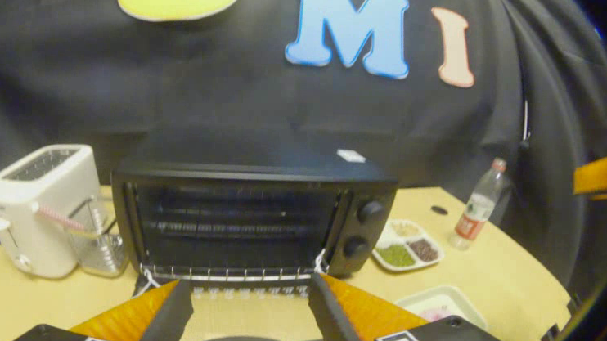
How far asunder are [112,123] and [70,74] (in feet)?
0.595

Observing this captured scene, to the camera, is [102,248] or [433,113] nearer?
[102,248]

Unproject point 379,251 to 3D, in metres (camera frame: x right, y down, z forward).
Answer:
(0.149, 0.169, 0.459)

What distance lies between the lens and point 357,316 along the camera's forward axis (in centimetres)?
10.1

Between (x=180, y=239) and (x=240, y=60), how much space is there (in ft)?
1.444

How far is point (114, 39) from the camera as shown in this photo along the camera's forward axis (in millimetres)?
391

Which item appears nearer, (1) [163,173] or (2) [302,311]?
(1) [163,173]

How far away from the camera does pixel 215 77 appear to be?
0.519 metres

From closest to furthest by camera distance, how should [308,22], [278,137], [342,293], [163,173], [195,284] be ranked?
[342,293]
[163,173]
[195,284]
[278,137]
[308,22]

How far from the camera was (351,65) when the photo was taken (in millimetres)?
609

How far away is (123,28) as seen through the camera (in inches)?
15.24

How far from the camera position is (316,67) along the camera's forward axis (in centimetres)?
58.6

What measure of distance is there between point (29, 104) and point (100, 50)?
0.843ft

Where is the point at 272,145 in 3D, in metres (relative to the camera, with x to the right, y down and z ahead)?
(-0.047, -0.045, 0.402)

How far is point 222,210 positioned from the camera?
0.424m

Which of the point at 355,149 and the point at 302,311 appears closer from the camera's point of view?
the point at 302,311

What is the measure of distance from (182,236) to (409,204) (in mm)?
579

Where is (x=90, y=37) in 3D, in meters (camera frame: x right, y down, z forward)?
(-0.448, -0.348, 0.361)

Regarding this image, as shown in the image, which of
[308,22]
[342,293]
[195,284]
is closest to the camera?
[342,293]

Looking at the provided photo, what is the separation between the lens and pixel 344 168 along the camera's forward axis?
13.45 inches

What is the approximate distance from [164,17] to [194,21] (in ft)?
0.221

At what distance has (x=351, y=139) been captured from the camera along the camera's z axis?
2.251 ft

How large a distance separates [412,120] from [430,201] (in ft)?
0.885
